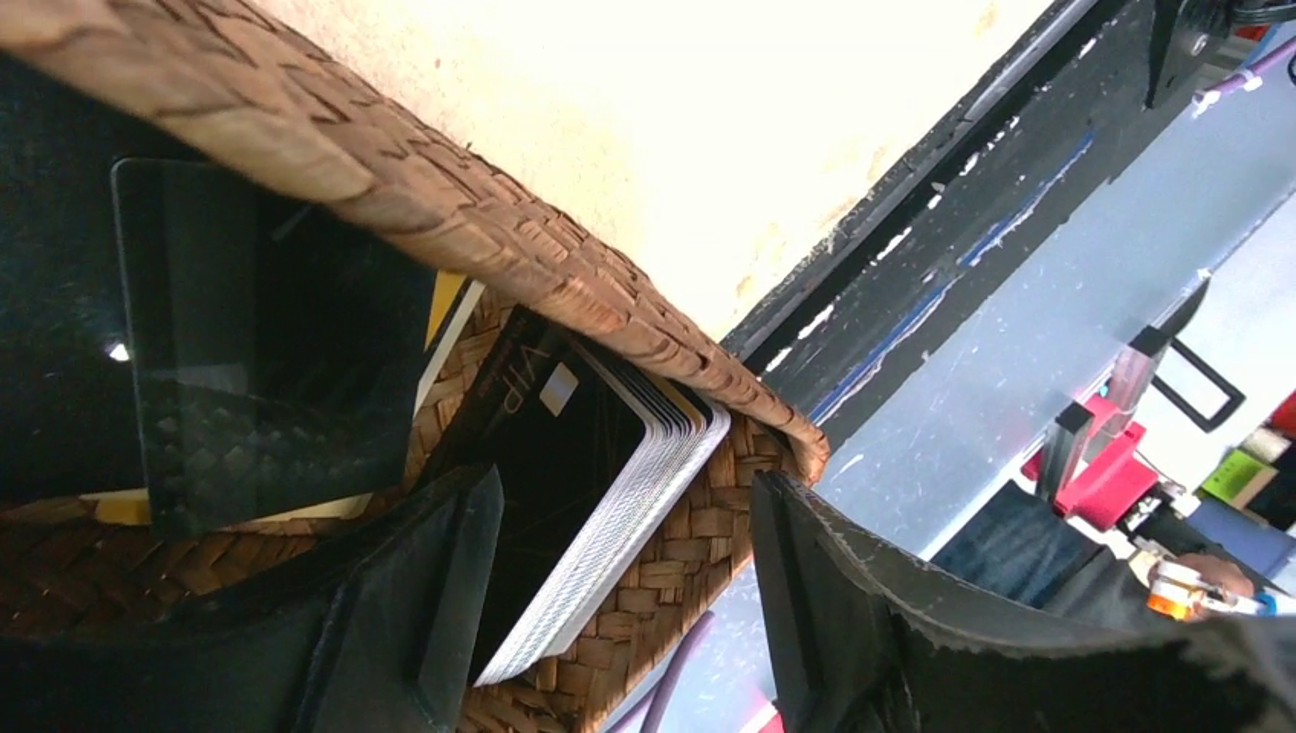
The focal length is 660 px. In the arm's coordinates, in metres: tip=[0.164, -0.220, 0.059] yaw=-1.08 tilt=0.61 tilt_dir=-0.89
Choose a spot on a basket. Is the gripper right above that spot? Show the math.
Basket: pixel (92, 573)
Where the gripper would land: (624, 478)
Error right in the image ~ -0.098 m
Error up in the image ~ 0.004 m
Image right, in the arm's axes = (cos(yaw), sin(yaw)) = (cos(-1.08), sin(-1.08)) = (0.471, -0.882)
Image up, in the arm's axes = (-sin(yaw), cos(yaw)) = (0.882, 0.471)
Move = error right * image right + error up * image up = -0.098 * (0.471, -0.882) + 0.004 * (0.882, 0.471) = (-0.043, 0.088) m
New position = tip + move = (0.164, -0.220) + (-0.043, 0.088) = (0.121, -0.132) m
Distance to move = sqrt((-0.043)**2 + 0.088**2) = 0.098 m
Lined up (within 0.02 m)? 0.098 >= 0.02, so no
